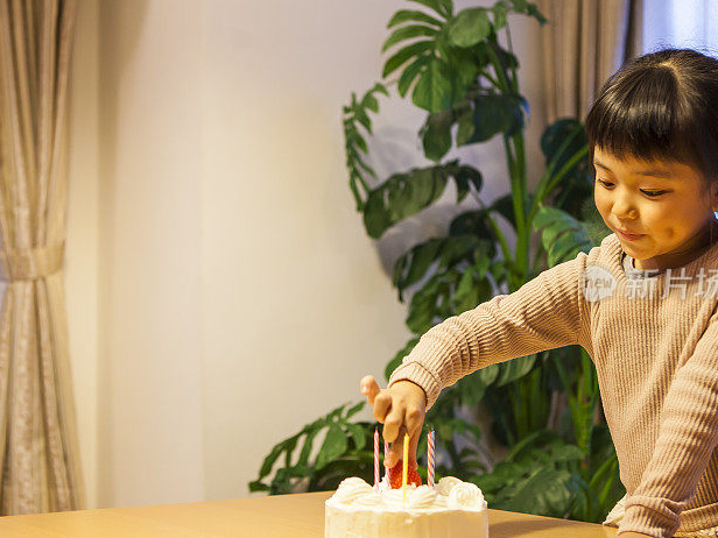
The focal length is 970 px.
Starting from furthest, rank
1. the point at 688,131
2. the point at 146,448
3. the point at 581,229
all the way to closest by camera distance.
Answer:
the point at 146,448 → the point at 581,229 → the point at 688,131

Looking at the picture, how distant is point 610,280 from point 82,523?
737 mm

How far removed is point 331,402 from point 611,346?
5.67 ft

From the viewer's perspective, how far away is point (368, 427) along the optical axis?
258 cm

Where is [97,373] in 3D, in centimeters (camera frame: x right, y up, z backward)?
(-88, -35, -329)

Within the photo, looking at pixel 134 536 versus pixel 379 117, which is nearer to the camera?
pixel 134 536

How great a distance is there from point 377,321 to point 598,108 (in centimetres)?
188

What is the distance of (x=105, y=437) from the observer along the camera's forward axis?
10.6ft

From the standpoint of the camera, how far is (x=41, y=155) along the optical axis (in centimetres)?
310

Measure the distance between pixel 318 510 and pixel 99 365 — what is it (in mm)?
2078

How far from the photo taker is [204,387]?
266 cm

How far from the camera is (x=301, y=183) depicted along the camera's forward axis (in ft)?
9.31

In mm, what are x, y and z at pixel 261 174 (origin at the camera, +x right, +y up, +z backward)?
(-276, 269, -2772)

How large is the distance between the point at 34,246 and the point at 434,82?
1.38 meters

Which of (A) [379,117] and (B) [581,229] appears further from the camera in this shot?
(A) [379,117]

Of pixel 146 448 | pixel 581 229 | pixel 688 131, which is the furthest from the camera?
pixel 146 448

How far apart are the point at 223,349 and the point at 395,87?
0.99 meters

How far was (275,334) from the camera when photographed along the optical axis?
9.10ft

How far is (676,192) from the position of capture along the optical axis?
109 cm

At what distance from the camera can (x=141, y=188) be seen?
3.02 meters

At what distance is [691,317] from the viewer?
1.13 meters

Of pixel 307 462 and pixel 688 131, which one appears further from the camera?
pixel 307 462

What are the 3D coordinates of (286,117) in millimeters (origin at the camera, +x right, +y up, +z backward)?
(-210, 439, -2819)
